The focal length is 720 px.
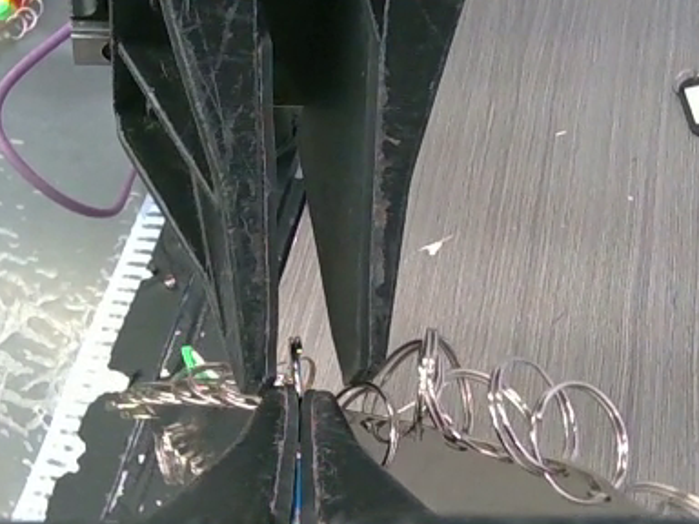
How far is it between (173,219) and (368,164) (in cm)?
4.9

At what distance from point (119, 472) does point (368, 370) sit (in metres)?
0.349

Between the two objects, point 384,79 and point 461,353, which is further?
point 461,353

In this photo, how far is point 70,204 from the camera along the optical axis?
1.875 feet

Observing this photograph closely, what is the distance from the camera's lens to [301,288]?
0.488m

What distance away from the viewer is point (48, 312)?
523 millimetres

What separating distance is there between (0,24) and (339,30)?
2.232 feet

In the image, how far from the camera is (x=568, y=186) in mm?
485

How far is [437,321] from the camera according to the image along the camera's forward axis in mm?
454

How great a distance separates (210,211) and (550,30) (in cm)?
47.9

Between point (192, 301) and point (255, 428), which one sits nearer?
point (255, 428)

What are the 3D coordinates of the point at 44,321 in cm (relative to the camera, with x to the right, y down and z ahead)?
(-22.7, 4.4, 51.9)

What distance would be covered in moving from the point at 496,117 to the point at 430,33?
40.7 cm

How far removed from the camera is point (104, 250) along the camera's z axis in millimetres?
542

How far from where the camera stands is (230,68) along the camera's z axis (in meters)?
0.125

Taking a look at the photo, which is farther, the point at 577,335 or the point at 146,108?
the point at 577,335

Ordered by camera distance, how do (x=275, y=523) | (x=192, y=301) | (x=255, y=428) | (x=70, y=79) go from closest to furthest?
(x=275, y=523), (x=255, y=428), (x=192, y=301), (x=70, y=79)

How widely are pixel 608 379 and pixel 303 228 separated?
0.747ft

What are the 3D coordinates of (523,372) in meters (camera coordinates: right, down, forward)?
(0.102, 0.066, 0.425)

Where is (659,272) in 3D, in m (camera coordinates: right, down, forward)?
(0.186, 0.007, 0.440)

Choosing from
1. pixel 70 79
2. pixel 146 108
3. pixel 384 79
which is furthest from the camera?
pixel 70 79

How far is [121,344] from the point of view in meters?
0.493

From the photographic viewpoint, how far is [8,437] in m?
0.473
